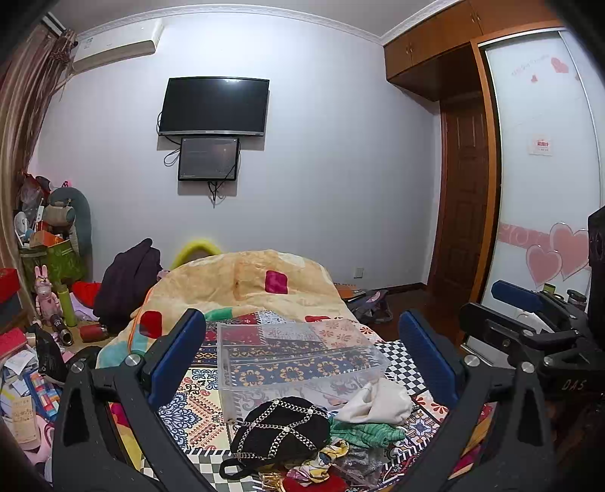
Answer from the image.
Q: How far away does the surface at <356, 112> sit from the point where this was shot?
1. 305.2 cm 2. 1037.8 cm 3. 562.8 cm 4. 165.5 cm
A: 4. 165.5 cm
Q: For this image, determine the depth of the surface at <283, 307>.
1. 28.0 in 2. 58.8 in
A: 1. 28.0 in
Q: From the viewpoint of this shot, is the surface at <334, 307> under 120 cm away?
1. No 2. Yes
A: 2. Yes
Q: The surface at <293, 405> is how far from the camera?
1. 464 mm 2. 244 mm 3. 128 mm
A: 2. 244 mm
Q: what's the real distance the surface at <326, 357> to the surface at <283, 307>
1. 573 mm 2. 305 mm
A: 2. 305 mm
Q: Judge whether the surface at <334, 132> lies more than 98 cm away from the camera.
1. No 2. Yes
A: 2. Yes
